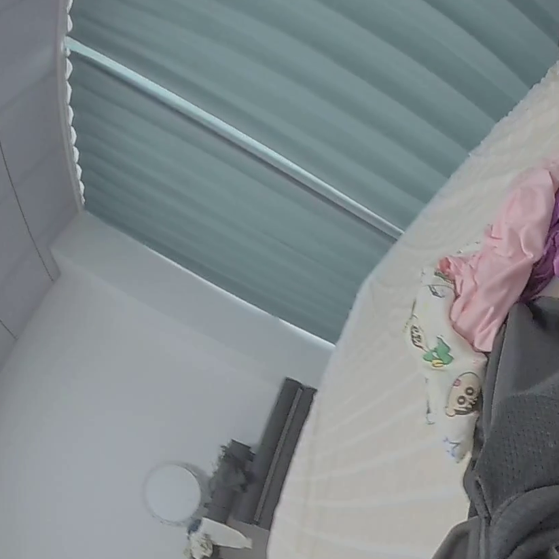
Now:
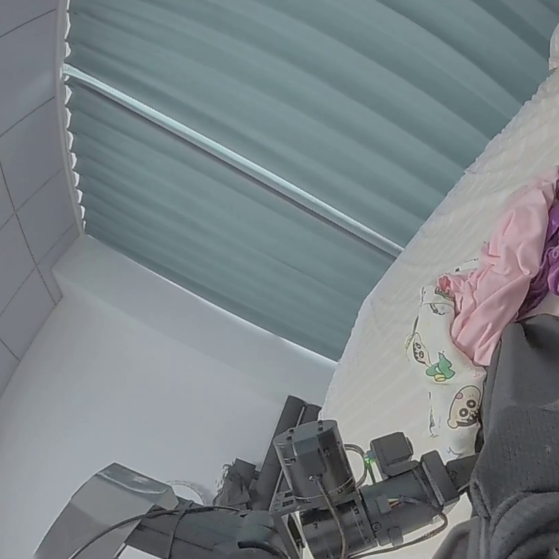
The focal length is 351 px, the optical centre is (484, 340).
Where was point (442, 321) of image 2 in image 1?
[441, 304]
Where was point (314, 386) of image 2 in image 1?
[310, 369]
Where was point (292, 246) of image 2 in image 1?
[292, 227]
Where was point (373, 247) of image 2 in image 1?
[375, 229]
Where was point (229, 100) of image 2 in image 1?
[231, 77]
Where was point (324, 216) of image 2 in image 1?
[325, 196]
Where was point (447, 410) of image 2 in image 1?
[445, 397]
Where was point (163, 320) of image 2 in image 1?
[160, 299]
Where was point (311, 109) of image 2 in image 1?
[315, 87]
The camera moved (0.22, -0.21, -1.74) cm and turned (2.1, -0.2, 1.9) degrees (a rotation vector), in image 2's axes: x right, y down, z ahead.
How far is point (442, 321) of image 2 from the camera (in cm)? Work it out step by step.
Match in image 1: (441, 304)
Lens distortion: small
Corrected for the turn = (441, 304) rotated by (-2.1, 0.2, -1.9) degrees = (441, 318)
Parallax in y = 318 − 321 = -3 px, too small to triangulate
Depth by eye ≈ 42.4 cm
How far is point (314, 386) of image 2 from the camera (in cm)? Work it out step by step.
Match in image 1: (310, 369)
Lens distortion: too large to triangulate
Depth by eye ≈ 290.5 cm
